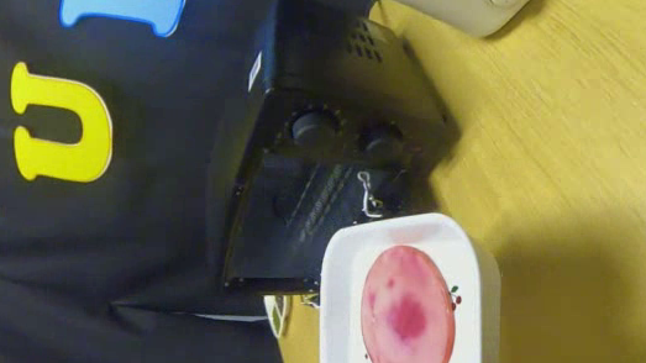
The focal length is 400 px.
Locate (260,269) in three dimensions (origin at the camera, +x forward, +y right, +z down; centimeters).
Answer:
(47.4, -8.3, 11.7)

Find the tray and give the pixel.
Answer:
(402, 251)

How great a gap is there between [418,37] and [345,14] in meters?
0.115

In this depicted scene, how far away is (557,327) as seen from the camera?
0.219 m

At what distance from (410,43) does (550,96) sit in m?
0.306

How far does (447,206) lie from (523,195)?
3.66 inches

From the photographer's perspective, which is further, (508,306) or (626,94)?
(508,306)

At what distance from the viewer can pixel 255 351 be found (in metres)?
0.952

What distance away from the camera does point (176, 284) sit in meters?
1.094

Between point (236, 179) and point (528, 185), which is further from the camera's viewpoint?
point (236, 179)

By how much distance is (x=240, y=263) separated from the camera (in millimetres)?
445

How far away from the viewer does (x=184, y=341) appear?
0.923 m

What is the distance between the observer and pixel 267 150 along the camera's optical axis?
0.337m

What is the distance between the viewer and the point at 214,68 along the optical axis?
2.381ft

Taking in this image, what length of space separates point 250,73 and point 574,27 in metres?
0.317

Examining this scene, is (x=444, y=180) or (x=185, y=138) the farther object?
(x=185, y=138)

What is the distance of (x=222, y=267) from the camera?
16.95 inches

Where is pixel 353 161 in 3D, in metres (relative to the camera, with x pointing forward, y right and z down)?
(0.357, 0.027, -0.021)
